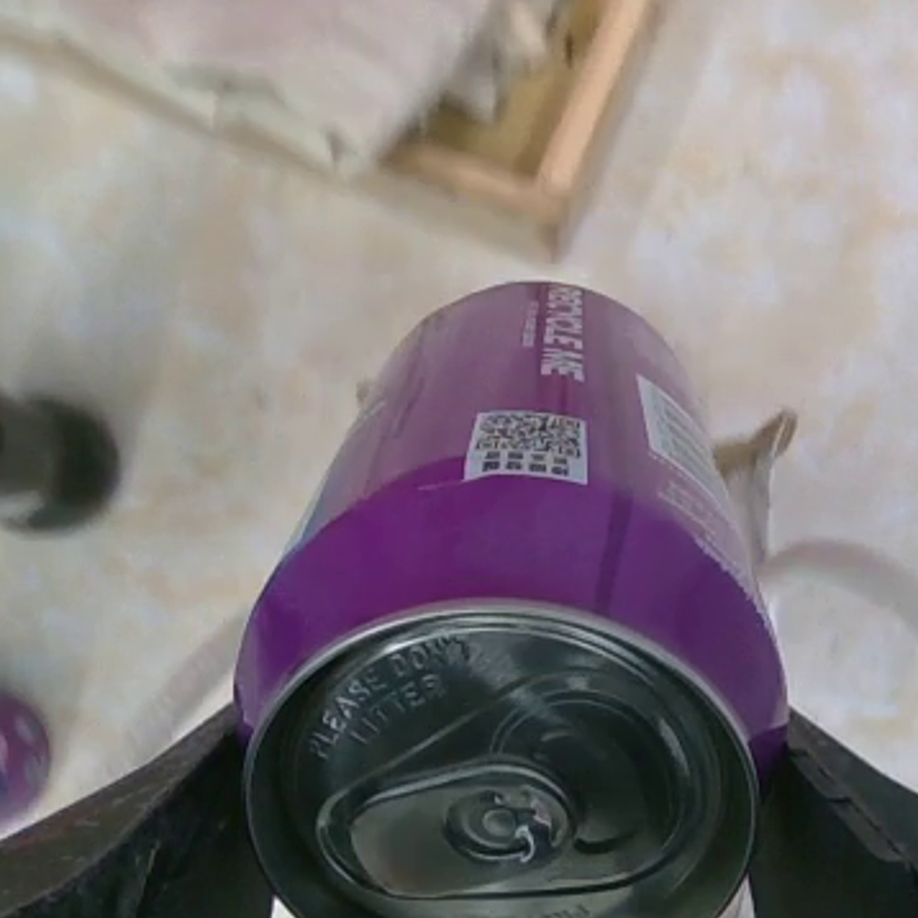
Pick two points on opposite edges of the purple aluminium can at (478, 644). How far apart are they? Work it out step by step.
Physical span ≈ 5.8 cm
Edges: (238, 666), (767, 618)
Span in pixels = sqrt((767 - 238)^2 + (666 - 618)^2) = 531 px
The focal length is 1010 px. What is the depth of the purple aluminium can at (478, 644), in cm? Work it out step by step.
Depth = focal length * physical span / span in pixels = 1010 * 5.8 / 531 = 11.0 cm
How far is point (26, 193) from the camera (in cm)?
45.3
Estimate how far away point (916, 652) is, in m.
0.450
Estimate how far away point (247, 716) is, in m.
0.109
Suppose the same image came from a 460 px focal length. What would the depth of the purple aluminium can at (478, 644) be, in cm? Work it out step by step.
Depth = focal length * physical span / span in pixels = 460 * 5.8 / 531 = 5.0 cm
